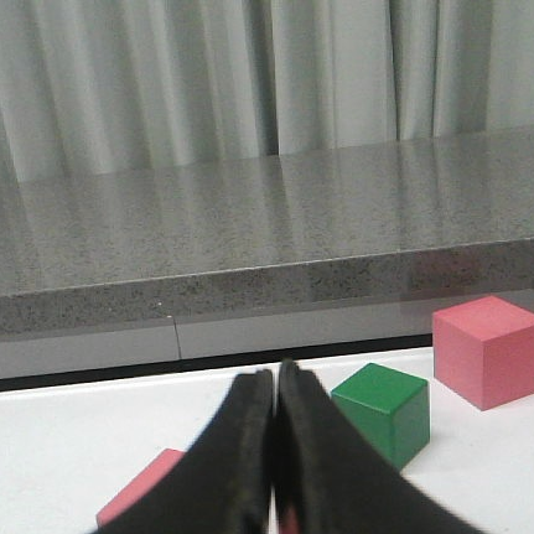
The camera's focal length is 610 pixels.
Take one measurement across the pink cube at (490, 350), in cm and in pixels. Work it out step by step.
True size ≈ 9.2 cm
Opposite edges: (490, 296), (490, 408)
Size in the image = 408 − 296 = 112 px
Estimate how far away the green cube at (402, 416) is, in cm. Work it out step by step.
True size ≈ 6.7 cm
Opposite edges: (359, 370), (427, 442)
Size in the image = √((427 − 359)² + (442 − 370)²) = 99 px
Distance from the camera = focal length × true size ÷ size in the image = 610 × 6.7 ÷ 99 = 41.3 cm
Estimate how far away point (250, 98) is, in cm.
105.6
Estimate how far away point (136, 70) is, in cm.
107.8
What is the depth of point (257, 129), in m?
1.076
